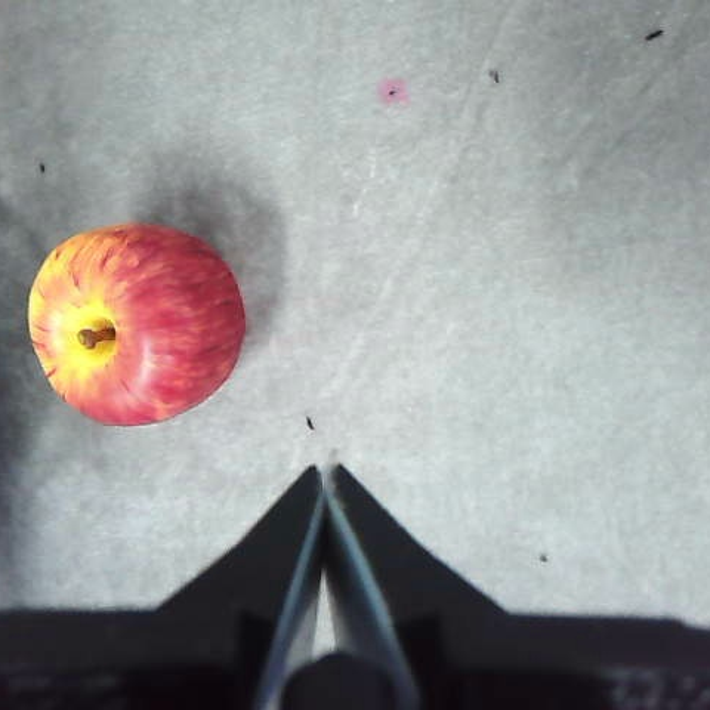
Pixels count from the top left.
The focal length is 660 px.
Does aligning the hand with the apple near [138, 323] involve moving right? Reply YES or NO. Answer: NO.
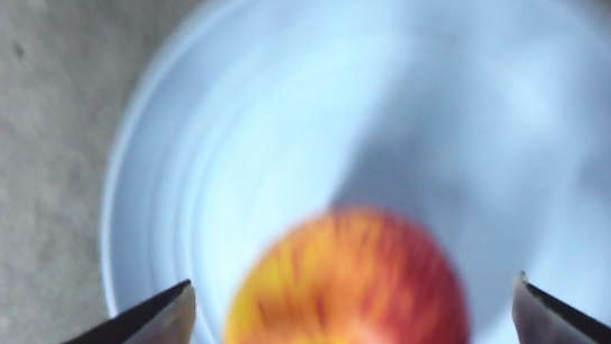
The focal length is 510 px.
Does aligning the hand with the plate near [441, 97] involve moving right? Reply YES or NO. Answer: YES.
